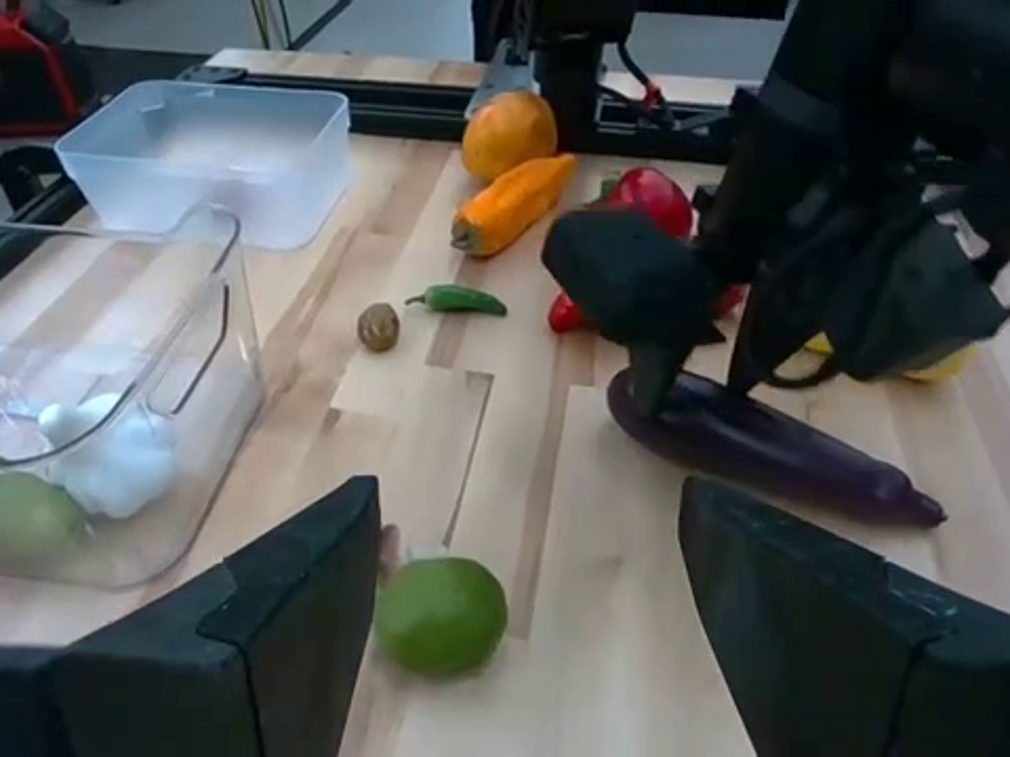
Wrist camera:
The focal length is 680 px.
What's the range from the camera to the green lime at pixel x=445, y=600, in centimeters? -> approx. 26.2 cm
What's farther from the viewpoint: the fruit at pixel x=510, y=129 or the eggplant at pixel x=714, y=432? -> the fruit
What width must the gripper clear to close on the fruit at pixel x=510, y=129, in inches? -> approx. 2.1 in
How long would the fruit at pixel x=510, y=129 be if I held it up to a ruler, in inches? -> approx. 3.0 in
